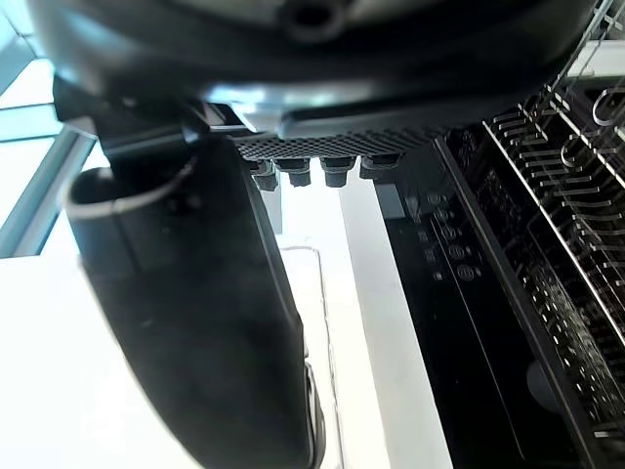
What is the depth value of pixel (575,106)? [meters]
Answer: 0.434 meters
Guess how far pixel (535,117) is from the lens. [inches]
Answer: 17.6 inches
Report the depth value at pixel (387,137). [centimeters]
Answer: 7.4 centimeters
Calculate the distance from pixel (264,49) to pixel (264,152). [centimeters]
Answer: 4.2 centimeters
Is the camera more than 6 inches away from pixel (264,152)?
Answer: no
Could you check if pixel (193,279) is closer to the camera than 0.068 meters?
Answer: yes
